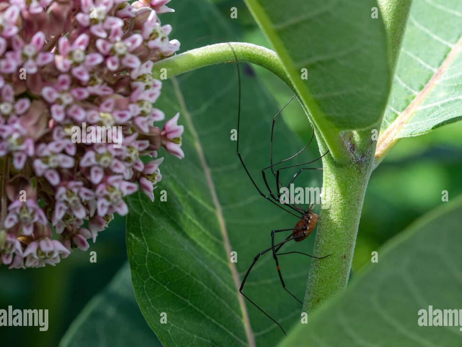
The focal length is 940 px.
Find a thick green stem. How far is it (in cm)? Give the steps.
Location: (337, 226)
Endpoints: (316, 306), (369, 139)
Size in the image = sqrt((369 - 316)^2 + (306 - 139)^2) = 175 px
Real size: about 3.6 cm
Depth = focal length * real size / size in the image = 940 * 3.6 / 175 = 19.3 cm
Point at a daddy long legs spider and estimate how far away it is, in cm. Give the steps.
Location: (276, 199)
Endpoints: (235, 57), (284, 333)
Size in the image = sqrt((284 - 235)^2 + (333 - 57)^2) = 280 px
Real size: about 7.2 cm
Depth = focal length * real size / size in the image = 940 * 7.2 / 280 = 24.2 cm
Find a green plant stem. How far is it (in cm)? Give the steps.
Location: (244, 57)
Endpoints: (187, 51), (352, 156)
Size in the image = sqrt((352 - 187)^2 + (156 - 51)^2) = 196 px
Real size: about 3.8 cm
Depth = focal length * real size / size in the image = 940 * 3.8 / 196 = 18.2 cm
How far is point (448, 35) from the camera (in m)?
0.226
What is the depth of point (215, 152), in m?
0.231
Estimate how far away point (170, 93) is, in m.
0.228
